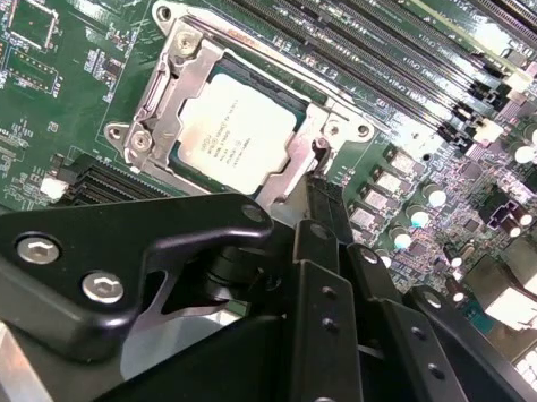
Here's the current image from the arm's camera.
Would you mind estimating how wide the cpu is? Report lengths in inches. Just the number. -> 1.9
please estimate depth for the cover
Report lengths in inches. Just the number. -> 7.2
